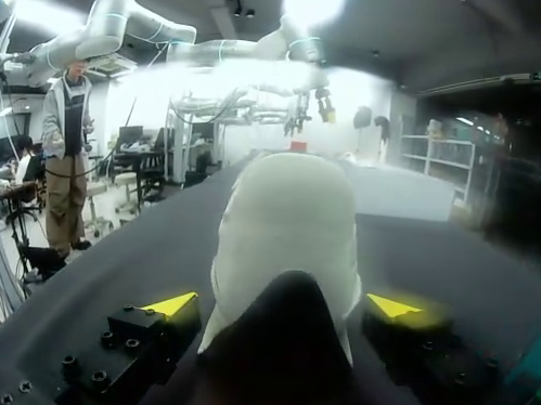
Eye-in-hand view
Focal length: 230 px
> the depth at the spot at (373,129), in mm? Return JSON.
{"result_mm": 4398}
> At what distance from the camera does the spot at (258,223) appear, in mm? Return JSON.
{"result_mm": 87}
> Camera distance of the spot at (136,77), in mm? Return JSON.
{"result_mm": 3970}
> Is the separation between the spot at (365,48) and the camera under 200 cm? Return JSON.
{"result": false}
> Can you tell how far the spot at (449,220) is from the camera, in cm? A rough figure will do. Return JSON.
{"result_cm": 45}
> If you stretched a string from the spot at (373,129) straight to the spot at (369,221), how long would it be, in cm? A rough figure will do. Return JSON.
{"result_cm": 476}
